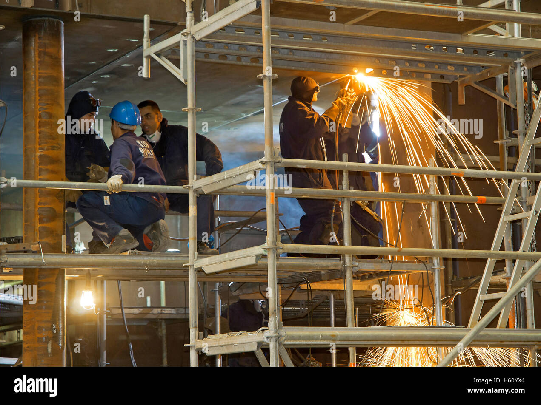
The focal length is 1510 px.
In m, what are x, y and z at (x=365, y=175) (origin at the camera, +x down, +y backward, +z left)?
(-0.29, -16.02, -1.01)

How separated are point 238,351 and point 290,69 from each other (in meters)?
3.81

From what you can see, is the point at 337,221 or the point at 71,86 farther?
the point at 71,86

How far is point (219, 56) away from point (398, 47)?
1445 millimetres

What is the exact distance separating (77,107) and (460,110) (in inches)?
220

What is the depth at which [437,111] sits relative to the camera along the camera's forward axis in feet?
52.7

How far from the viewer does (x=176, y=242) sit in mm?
31639

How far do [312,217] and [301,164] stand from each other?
5206mm

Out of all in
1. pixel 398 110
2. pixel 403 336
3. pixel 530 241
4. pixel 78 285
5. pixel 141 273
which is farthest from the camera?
pixel 78 285

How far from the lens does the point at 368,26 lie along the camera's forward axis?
11.8m

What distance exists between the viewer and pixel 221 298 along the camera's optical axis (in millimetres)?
19062

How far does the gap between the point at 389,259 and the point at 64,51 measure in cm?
401

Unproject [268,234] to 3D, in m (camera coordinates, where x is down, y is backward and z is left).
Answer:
(0.19, -8.99, 0.01)

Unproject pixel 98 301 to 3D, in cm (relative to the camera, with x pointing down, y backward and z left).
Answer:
(143, -2172, 248)

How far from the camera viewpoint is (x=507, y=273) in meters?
12.7

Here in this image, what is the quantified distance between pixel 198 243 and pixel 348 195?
2.96 meters

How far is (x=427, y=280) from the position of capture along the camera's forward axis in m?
14.9

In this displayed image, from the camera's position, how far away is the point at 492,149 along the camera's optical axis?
1883 cm

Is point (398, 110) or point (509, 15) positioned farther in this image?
point (398, 110)

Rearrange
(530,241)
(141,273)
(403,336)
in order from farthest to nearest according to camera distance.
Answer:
(141,273)
(530,241)
(403,336)

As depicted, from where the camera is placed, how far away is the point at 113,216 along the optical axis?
13397 millimetres

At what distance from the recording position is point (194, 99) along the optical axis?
34.0 ft
